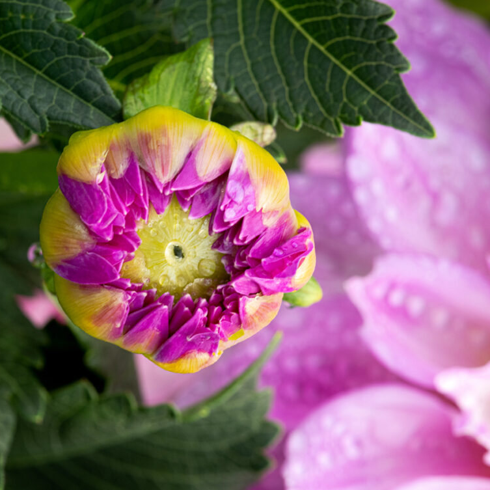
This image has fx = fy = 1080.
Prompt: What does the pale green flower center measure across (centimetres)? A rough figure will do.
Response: About 1cm across.

